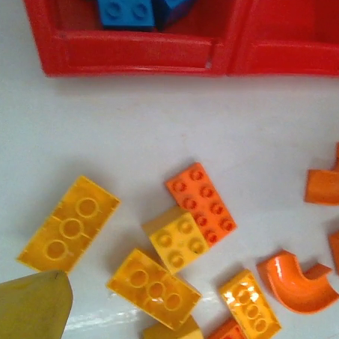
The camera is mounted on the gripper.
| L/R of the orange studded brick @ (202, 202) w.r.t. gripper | left |
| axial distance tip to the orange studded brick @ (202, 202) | 12.9 centimeters |
